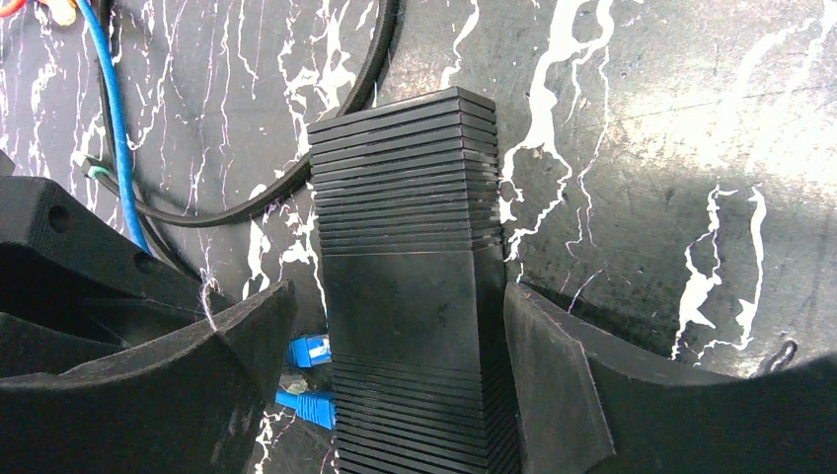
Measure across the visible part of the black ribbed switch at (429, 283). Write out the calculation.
Real size ≈ 6.7 cm
Endpoints: (325, 291), (503, 279)
Apparent size = √((503 − 325)² + (291 − 279)²) = 178 px
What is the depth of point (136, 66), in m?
0.282
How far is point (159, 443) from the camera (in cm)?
7.1
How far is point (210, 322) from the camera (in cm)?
10.3
